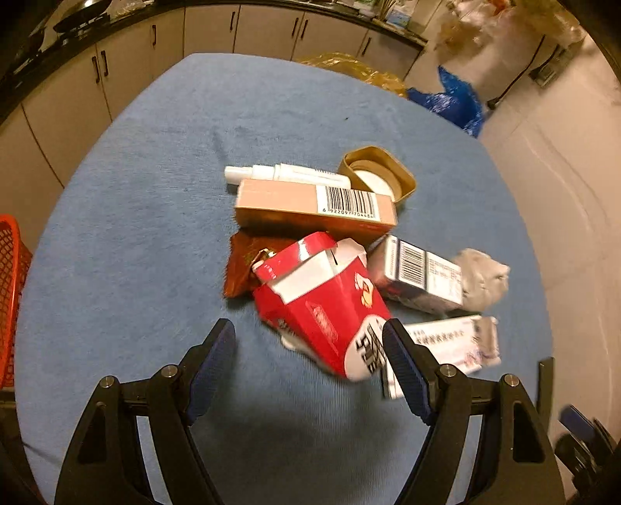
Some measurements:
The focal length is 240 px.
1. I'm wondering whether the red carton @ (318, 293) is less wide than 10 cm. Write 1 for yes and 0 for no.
1
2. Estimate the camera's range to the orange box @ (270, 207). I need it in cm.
13.1 cm.
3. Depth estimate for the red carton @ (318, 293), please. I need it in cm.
12.6 cm.
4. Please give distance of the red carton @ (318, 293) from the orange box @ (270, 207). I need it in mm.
54 mm.
